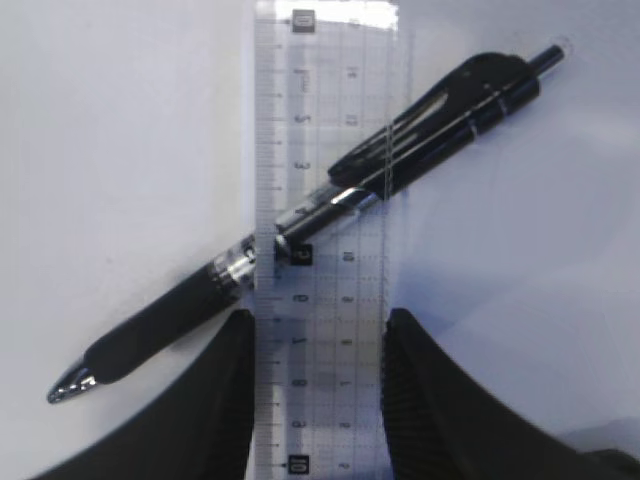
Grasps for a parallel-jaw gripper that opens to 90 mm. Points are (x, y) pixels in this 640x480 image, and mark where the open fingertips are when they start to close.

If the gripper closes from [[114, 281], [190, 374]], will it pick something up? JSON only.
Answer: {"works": true}

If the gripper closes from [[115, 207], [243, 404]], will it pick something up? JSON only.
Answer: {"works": true}

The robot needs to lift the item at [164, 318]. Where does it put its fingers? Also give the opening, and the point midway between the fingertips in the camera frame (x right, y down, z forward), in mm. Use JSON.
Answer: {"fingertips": [[119, 267], [200, 377]], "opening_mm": 35, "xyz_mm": [-41, 26, 125]}

